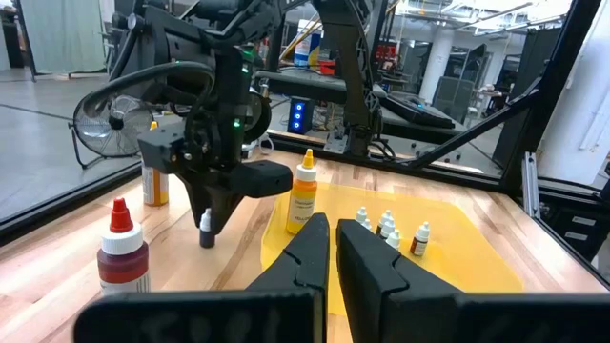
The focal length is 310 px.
Say whether the arm needs to shift left or right to align with the bigger yellow bottle seen at (x=306, y=185).
=> left
Advance the TCP 5 inches along its approach direction: would it remain short of the bigger yellow bottle seen at (x=306, y=185)? (yes/no)
=> yes
